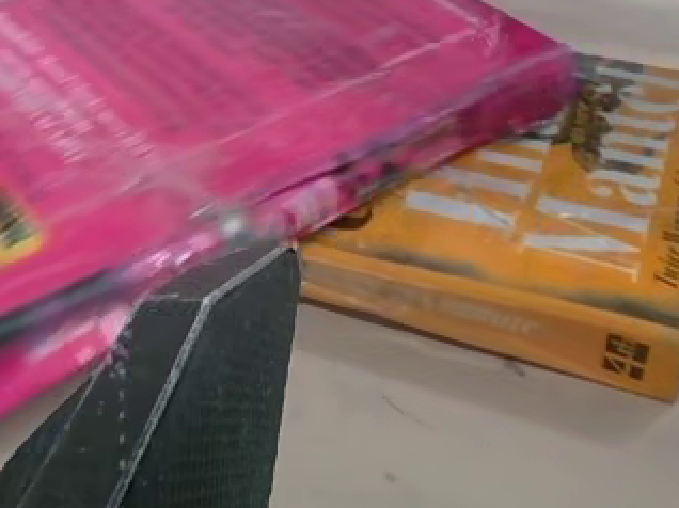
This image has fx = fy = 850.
depth excess of point x=579, y=323 over point x=259, y=496: 14.2 cm
camera-to-point x=633, y=440 distance: 22.0 cm
Euclidean distance point x=537, y=462 to point x=259, y=496: 14.4 cm
closer to viewer point x=537, y=462 vs point x=109, y=122: Point x=537, y=462
point x=154, y=176 depth value: 24.3 cm
camera range to point x=97, y=225: 23.0 cm
